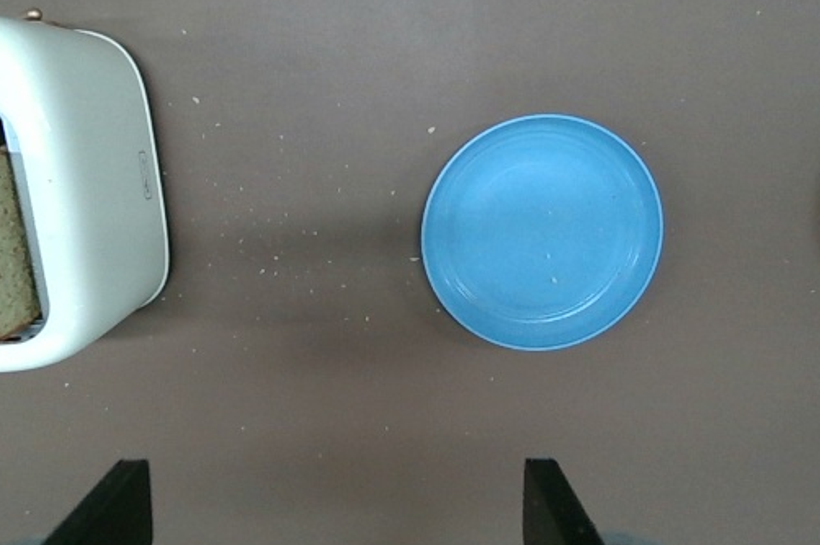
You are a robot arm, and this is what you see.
Question: Would an arrow drawn from the gripper pointing toward the white toaster aim to the right or left?
Answer: Left

Question: If someone said the camera shows the white toaster on the gripper's left, would you agree or disagree?
Answer: Agree

Question: Rotate the picture 90 degrees anticlockwise: which edge, bottom or top, is the blue plate at (541, 232) now closer to?
Answer: Top

